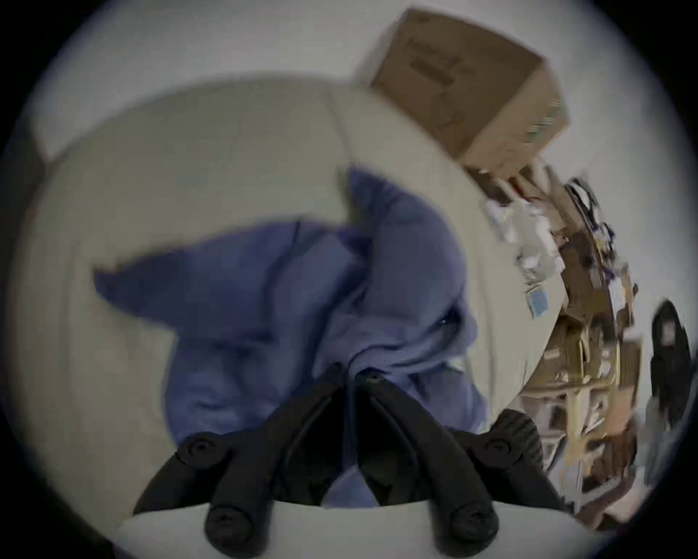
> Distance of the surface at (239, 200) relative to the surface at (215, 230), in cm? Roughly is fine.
6 centimeters.
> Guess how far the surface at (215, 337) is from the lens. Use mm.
169 millimeters.
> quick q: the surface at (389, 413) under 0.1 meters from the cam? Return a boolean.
True
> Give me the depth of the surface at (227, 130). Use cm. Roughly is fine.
30 centimeters.
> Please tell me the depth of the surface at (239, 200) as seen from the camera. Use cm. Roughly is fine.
24 centimeters.
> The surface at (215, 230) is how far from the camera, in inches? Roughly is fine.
8 inches.
